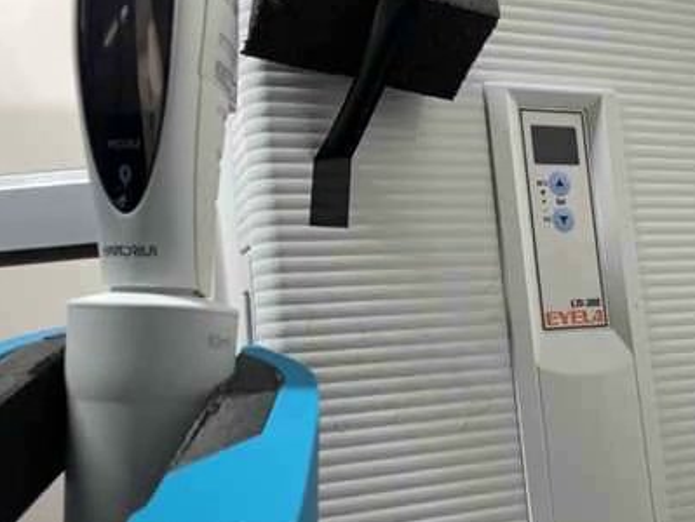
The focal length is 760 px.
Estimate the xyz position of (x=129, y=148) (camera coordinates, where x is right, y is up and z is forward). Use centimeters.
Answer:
(-3.2, 1.7, 11.7)

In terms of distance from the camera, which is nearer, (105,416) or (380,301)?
(105,416)

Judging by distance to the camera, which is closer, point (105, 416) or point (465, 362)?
point (105, 416)

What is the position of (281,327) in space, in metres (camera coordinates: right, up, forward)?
(-0.031, -0.031, 0.351)

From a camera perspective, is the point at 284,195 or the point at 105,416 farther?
the point at 284,195

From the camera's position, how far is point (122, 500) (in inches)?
4.45

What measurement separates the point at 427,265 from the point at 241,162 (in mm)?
101

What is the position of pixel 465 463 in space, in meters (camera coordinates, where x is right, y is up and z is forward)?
(0.056, -0.096, 0.353)

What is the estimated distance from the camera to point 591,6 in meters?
0.419

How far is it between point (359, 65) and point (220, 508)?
30.5 cm

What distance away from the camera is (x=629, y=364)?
0.378 meters

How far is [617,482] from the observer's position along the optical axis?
36.4 cm

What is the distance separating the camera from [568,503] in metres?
0.358

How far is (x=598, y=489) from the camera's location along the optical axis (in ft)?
1.186

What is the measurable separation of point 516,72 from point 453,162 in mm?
62

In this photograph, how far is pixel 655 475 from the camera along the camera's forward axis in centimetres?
37.0

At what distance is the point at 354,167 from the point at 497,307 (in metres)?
0.098

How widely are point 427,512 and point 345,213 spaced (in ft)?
0.479

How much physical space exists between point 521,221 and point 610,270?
0.054 m

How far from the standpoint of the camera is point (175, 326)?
0.112 metres

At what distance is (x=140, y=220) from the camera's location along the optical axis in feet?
0.385
